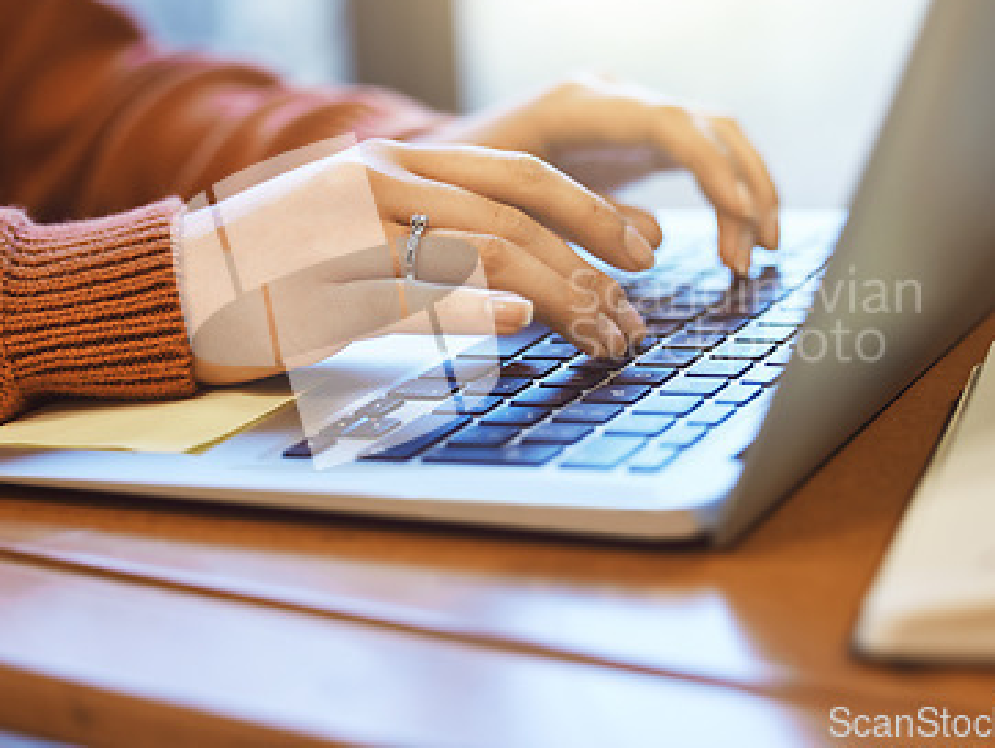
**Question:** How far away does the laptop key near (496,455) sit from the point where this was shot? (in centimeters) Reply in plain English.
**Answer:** The laptop key near (496,455) lies at roughly 48.8 centimeters from the camera.

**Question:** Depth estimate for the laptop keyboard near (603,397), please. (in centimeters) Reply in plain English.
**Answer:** Relative to the camera, the laptop keyboard near (603,397) sits at a depth of 53.2 centimeters.

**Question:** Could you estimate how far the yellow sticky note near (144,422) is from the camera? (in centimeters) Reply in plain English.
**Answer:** The yellow sticky note near (144,422) lies at roughly 55.2 centimeters from the camera.

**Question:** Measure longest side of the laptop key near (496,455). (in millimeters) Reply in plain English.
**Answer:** The longest side of the laptop key near (496,455) is approximately 37 millimeters.

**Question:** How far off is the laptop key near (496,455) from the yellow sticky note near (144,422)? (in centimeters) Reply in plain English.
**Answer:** The yellow sticky note near (144,422) and the laptop key near (496,455) sit about 12.3 centimeters from each other.

